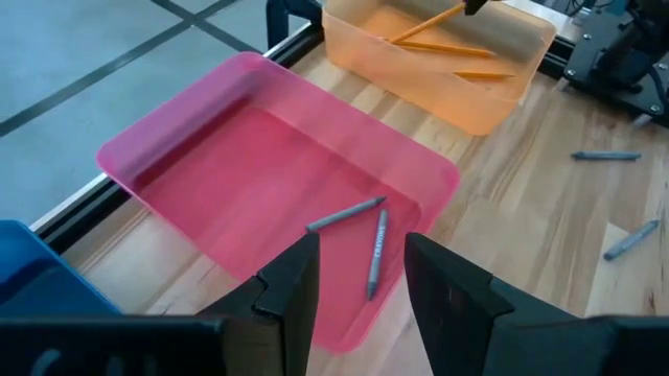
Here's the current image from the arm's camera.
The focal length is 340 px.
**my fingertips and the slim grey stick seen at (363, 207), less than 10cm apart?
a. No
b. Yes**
a

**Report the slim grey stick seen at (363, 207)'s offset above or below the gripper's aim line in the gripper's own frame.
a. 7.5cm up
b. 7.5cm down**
b

